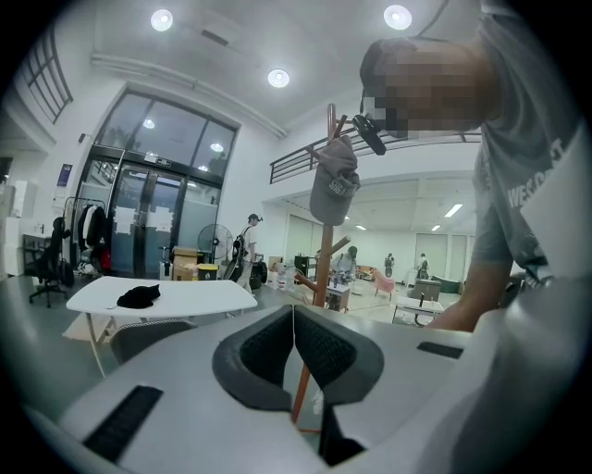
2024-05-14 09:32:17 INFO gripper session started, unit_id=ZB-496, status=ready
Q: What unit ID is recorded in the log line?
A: ZB-496
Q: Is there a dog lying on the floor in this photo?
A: No, there is no dog in view.
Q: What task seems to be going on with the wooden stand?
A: Hanging up or removing caps
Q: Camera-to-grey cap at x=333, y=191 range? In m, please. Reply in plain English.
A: It's 0.32 m away.
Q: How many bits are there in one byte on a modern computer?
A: Eight bits
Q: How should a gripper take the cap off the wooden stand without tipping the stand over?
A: Grip the cap gently by its brim and lift it up off the peg before pulling it away.
